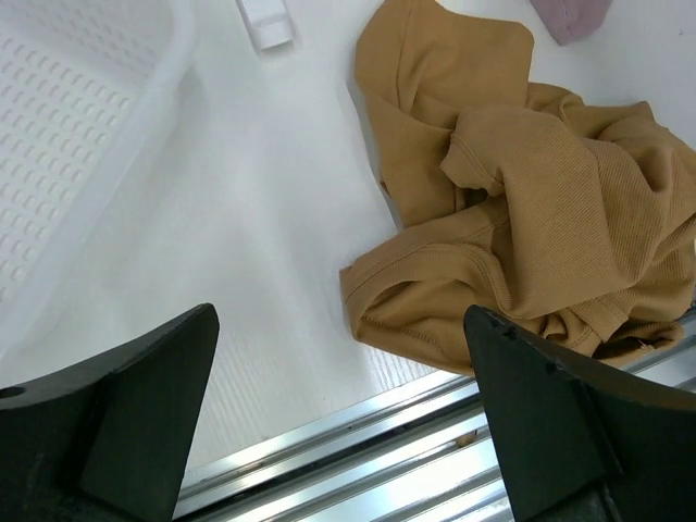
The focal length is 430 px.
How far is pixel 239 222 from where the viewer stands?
0.311 m

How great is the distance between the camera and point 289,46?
33.1cm

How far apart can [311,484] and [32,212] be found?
0.275m

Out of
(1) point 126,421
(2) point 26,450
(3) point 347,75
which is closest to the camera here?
(2) point 26,450

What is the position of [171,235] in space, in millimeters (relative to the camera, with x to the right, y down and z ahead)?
(-129, -21, 306)

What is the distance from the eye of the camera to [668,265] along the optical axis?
0.300 meters

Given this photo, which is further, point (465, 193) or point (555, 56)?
point (555, 56)

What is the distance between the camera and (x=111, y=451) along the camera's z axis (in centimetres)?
8.4

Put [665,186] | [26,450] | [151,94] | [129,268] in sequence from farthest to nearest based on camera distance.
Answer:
1. [129,268]
2. [665,186]
3. [151,94]
4. [26,450]

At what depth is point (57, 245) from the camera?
201 mm

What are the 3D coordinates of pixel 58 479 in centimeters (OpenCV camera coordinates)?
(-4.8, 3.5, 6.9)

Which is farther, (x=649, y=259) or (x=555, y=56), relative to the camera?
(x=555, y=56)

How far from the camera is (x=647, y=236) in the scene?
0.849ft

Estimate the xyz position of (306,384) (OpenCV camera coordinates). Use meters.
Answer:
(-0.031, 0.085, 0.301)

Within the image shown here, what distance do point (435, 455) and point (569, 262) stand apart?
163 millimetres

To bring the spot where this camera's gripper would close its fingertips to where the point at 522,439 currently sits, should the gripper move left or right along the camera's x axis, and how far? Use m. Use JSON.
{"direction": "right", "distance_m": 0.046}

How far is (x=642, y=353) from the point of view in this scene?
30.0 cm

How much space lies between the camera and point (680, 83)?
0.357m

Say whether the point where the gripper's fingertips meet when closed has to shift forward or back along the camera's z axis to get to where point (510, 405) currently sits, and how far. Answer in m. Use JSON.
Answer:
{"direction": "back", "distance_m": 0.035}

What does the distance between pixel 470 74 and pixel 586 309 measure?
198 mm

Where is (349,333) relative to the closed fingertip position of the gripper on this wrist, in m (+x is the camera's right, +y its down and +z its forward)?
(0.002, 0.030, 0.159)

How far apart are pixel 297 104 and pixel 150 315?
0.190 meters

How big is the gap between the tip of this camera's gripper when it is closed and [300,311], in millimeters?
162

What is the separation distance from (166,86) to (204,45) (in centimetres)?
13.6

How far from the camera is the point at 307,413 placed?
0.981ft

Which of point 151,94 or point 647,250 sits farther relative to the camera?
point 647,250

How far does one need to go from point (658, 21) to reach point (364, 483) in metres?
0.451
